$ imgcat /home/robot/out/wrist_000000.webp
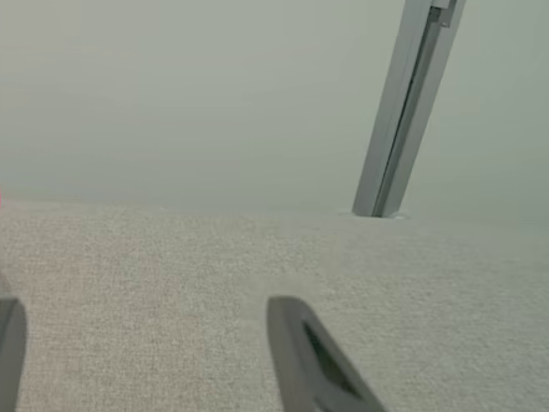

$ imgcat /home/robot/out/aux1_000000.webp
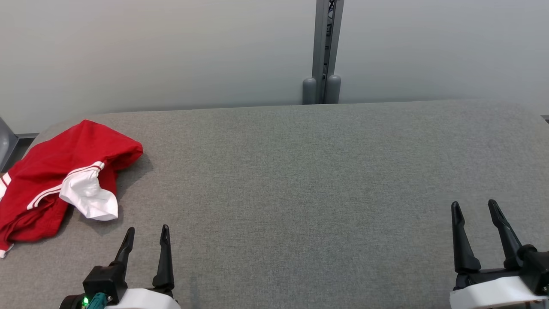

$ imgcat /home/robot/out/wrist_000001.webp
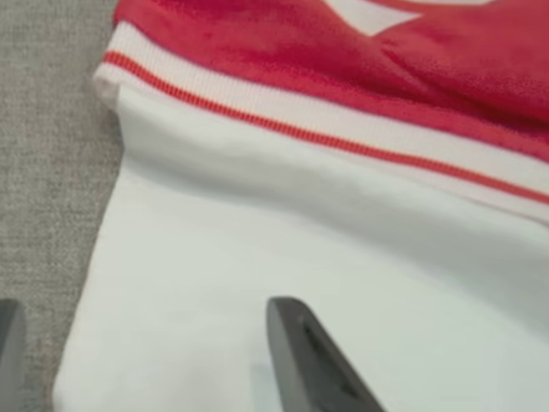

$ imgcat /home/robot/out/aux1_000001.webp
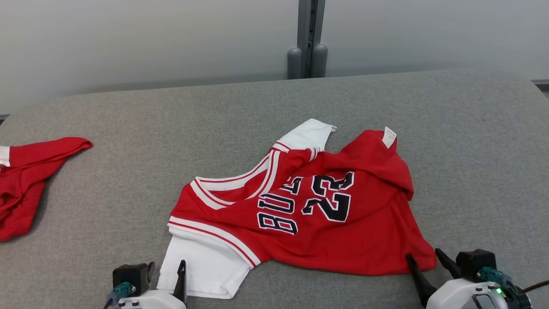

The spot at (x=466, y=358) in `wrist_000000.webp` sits 0.325 metres from the camera.
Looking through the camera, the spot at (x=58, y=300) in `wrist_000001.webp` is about 0.121 metres away.
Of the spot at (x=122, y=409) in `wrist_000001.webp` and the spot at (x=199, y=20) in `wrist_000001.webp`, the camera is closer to the spot at (x=122, y=409) in `wrist_000001.webp`.
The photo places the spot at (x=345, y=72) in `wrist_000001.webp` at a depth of 0.151 metres.
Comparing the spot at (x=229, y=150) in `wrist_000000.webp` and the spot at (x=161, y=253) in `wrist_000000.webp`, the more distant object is the spot at (x=229, y=150) in `wrist_000000.webp`.
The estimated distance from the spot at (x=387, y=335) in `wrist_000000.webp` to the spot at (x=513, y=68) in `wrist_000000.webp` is 0.555 metres.
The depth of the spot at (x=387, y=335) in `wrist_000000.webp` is 0.332 metres.
